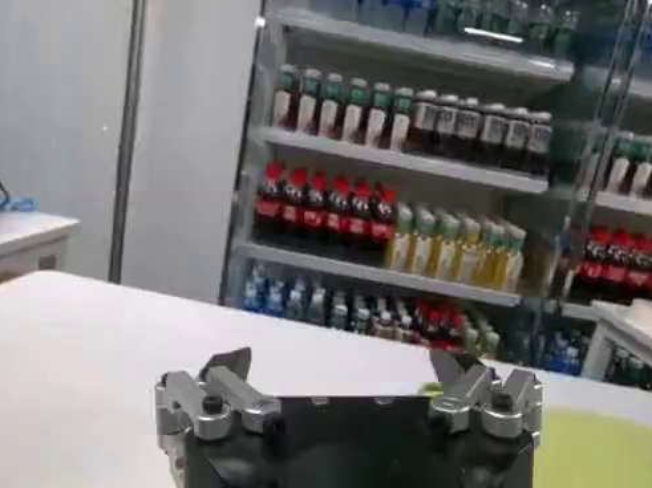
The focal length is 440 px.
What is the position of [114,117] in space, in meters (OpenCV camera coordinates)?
(-0.928, -0.556, 1.904)

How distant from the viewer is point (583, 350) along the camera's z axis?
1.438 meters

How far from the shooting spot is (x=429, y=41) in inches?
51.19

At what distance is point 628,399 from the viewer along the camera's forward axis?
619 millimetres

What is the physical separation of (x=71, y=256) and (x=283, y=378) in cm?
188.9

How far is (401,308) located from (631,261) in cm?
73.8

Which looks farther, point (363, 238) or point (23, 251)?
point (363, 238)

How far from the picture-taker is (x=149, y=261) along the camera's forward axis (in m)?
2.013

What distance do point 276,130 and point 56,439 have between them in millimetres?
1098

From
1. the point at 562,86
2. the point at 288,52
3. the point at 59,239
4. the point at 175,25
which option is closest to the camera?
the point at 59,239

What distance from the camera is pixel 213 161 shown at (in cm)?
191.6

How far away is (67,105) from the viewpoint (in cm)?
190.2

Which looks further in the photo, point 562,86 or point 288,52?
point 288,52

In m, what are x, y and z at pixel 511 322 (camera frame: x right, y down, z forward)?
(0.605, 0.258, 1.433)

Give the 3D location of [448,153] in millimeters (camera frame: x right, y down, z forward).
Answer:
(380, -283, 1377)

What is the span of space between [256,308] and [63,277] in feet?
2.535

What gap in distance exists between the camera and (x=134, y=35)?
1.841 m

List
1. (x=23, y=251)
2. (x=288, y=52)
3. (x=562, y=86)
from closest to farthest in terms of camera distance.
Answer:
(x=23, y=251)
(x=562, y=86)
(x=288, y=52)

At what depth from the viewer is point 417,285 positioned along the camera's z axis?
136.3 centimetres

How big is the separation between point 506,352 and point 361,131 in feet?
2.794

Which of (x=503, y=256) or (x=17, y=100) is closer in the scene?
(x=503, y=256)

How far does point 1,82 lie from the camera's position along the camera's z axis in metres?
1.893

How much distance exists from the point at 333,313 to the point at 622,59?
3.511 feet
